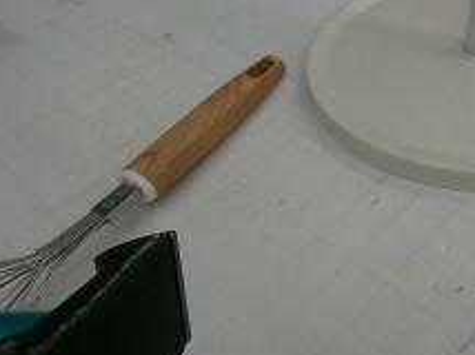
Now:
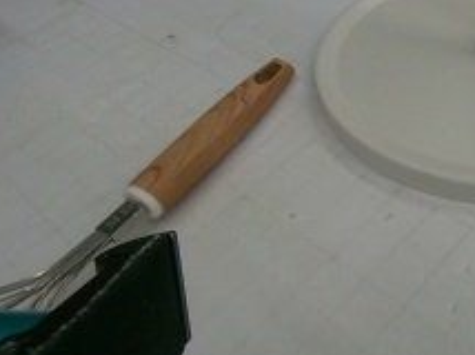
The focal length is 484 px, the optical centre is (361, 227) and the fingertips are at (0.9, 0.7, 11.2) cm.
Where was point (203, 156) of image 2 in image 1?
[196, 144]
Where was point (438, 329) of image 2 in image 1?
[419, 304]
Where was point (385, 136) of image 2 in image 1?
[371, 126]
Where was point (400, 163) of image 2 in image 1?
[385, 151]
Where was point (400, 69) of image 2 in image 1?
[387, 66]
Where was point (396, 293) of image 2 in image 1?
[379, 272]
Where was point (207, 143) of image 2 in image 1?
[201, 131]
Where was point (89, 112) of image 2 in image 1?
[86, 104]
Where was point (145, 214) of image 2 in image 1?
[140, 198]
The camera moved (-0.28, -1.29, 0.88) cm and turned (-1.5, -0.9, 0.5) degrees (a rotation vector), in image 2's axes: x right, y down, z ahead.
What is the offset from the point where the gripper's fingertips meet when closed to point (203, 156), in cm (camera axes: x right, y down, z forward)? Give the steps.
Same point in image 1: (196, 144)
Lens distortion: small
Corrected for the turn = (196, 144) rotated by (1.5, 0.9, -0.5) degrees = (203, 133)
Parallax in y = 133 - 156 = -23 px
Pixels from centre = 133 - 227 = -94 px
Depth = (focal length * move down - pixels from centre * move ahead) / parallax = (484 * (-1.29) - (-94) * 0.88) / (-23) = (-624.36 - (-82.72)) / (-23) = -541.64 / (-23) = 23.5 cm
Right of the camera = (x - centre x) * depth / focal length = (203 - 361) * 23.5 / 484 = -7.7 cm
Down from the camera = (y - centre y) * depth / focal length = (156 - 227) * 23.5 / 484 = -3.4 cm
Offset = (right, down, depth) - fingertips = (-7.7, -3.4, 23.5) - (0.9, 0.7, 11.2) = (-8.6, -4.1, 12.3) cm
Between the fingers? no
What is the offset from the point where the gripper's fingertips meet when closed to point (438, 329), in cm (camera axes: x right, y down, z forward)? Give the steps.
Same point in image 1: (419, 304)
Lens distortion: small
Corrected for the turn = (419, 304) rotated by (1.5, 0.9, -0.5) degrees = (427, 291)
Parallax in y = 291 - 329 = -38 px
Pixels from centre = 291 - 227 = 64 px
Depth = (focal length * move down - pixels from centre * move ahead) / parallax = (484 * (-1.29) - 64 * 0.88) / (-38) = (-624.36 - 56.32) / (-38) = -680.68 / (-38) = 17.9 cm
Right of the camera = (x - centre x) * depth / focal length = (438 - 361) * 17.9 / 484 = 2.8 cm
Down from the camera = (y - centre y) * depth / focal length = (329 - 227) * 17.9 / 484 = 3.8 cm
Offset = (right, down, depth) - fingertips = (2.8, 3.8, 17.9) - (0.9, 0.7, 11.2) = (1.9, 3.1, 6.7) cm
Between the fingers? no
